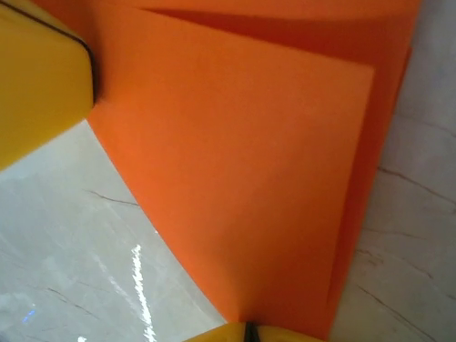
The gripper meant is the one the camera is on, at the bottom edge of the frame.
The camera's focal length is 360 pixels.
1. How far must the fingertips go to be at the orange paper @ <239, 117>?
Something like 0.059 meters.
